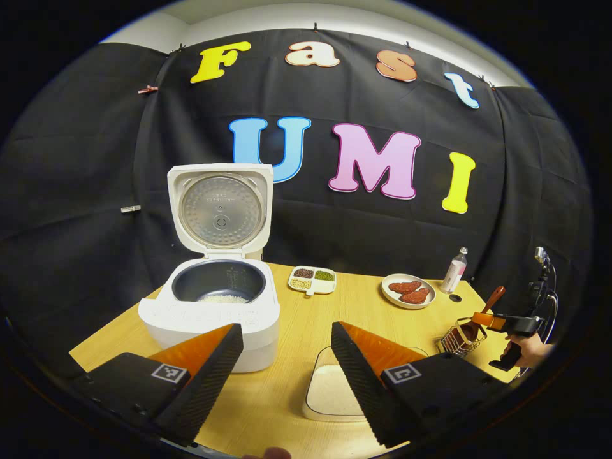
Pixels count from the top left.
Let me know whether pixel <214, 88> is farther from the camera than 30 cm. Yes.
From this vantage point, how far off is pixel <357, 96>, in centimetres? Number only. 63.2
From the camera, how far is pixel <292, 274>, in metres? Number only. 0.707
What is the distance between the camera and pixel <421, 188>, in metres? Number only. 0.721
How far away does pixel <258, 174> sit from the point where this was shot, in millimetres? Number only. 414
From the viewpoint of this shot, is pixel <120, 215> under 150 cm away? Yes.
